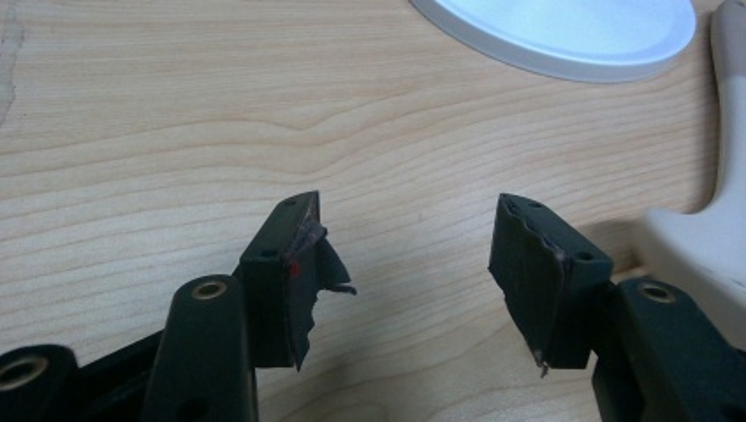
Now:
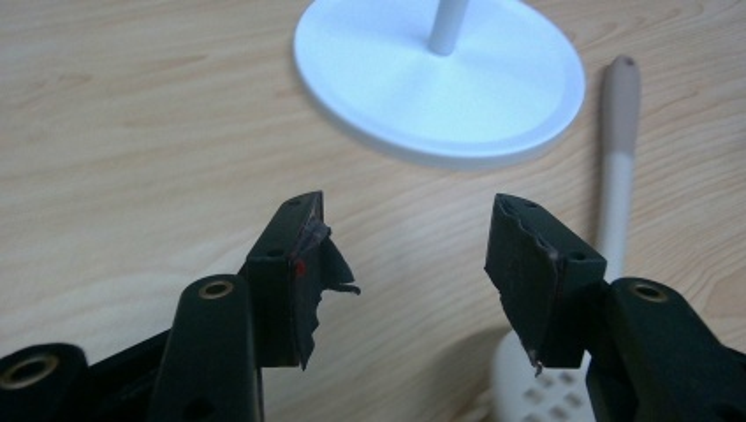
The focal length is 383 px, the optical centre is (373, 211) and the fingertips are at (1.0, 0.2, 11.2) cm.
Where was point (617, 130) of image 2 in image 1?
[735, 58]
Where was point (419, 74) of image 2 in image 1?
out of view
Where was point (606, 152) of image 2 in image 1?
[721, 80]
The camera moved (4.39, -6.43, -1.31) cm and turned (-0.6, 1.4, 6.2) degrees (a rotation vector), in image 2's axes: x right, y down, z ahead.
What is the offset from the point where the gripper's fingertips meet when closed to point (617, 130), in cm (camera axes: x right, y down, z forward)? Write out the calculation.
Match in image 1: (735, 58)
Lens distortion: small
Corrected for the turn = (735, 58) rotated by (0.6, -1.4, -6.2) degrees = (701, 20)
Disparity in y = 20 − 130 = -110 px
Pixels from centre = 20 − 211 = -191 px
Depth = (focal length × move down − pixels from centre × move ahead) ÷ disparity = (383 × (-6.43) − (-191) × (-1.31)) ÷ (-110) = (-2462.69 − 250.21) ÷ (-110) = -2712.9 ÷ (-110) = 24.7 cm
Right of the camera ≈ 16.0 cm
Down from the camera ≈ -5.2 cm
From the fingertips = (right, down, depth) − fingertips = (16.0, -5.2, 24.7) − (1.0, 0.2, 11.2) = (15.0, -5.4, 13.5) cm
Between the fingers? no
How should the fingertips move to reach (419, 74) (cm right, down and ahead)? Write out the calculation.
Match in image 1: out of view, so can't triangulate
Depth by eye ≈ 26.1 cm
Right of the camera = (x − centre x) × depth ÷ focal length = (419 − 373) × 26.1 ÷ 383 = 3.1 cm
Down from the camera = (y − centre y) × depth ÷ focal length = (74 − 211) × 26.1 ÷ 383 = -9.3 cm
From the fingertips = (right, down, depth) − fingertips = (3.1, -9.3, 26.1) − (1.0, 0.2, 11.2) = (2.1, -9.5, 14.9) cm
Between the fingers? no
